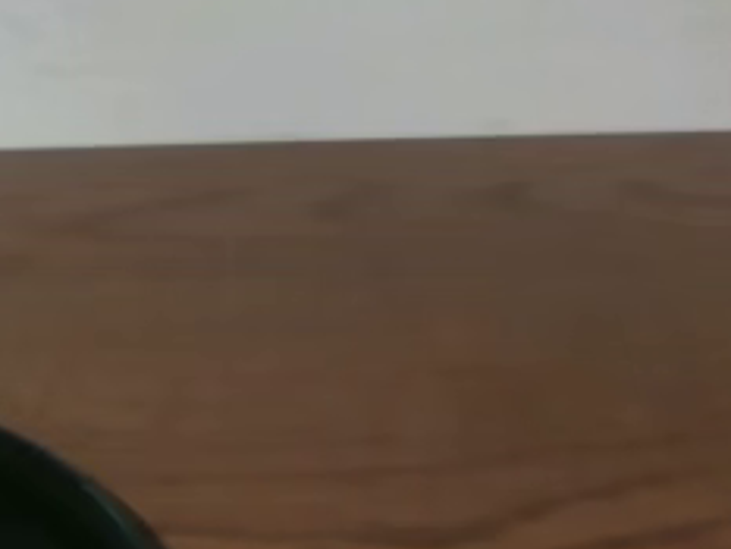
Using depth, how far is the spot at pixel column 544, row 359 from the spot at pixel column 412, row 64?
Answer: 24.1 cm
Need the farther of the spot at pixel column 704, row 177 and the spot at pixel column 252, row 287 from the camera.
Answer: The spot at pixel column 704, row 177
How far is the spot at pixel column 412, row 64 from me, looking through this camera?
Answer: 60.0 cm
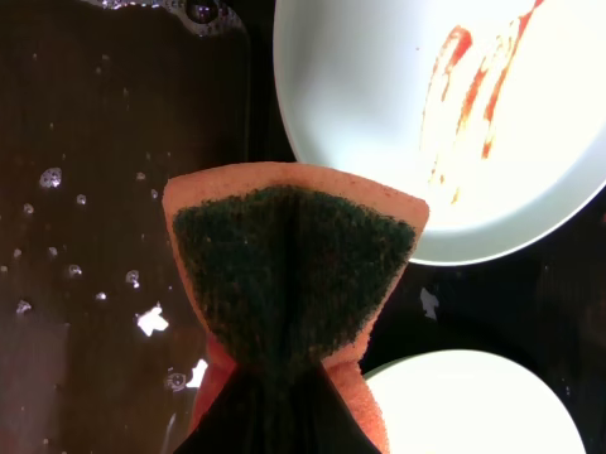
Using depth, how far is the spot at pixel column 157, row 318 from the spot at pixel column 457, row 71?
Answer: 17.6 cm
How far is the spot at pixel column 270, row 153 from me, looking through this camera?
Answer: 18.7 cm
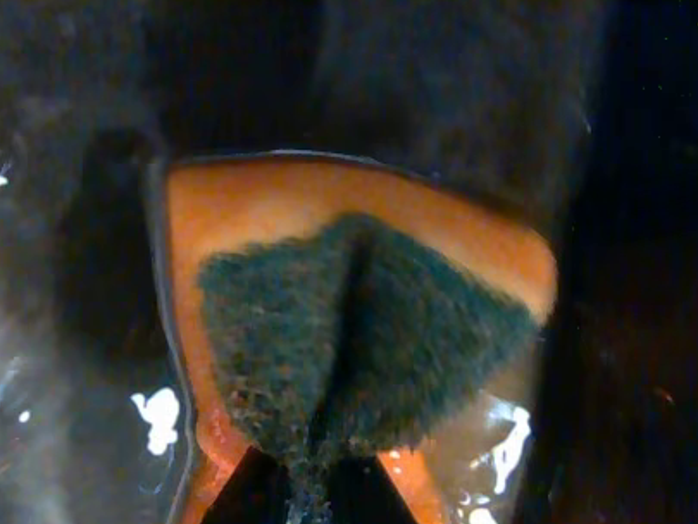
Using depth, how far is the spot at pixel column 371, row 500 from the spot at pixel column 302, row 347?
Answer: 3.2 cm
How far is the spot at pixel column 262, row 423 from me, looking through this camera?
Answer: 8.9 cm
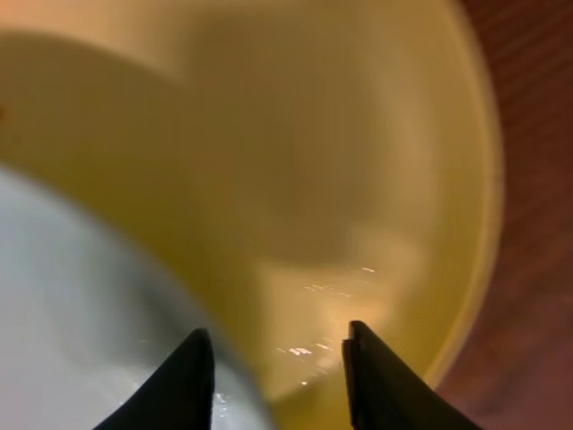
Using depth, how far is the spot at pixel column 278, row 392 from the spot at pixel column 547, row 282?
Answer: 9.3 cm
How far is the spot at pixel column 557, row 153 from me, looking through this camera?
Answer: 12.1 cm
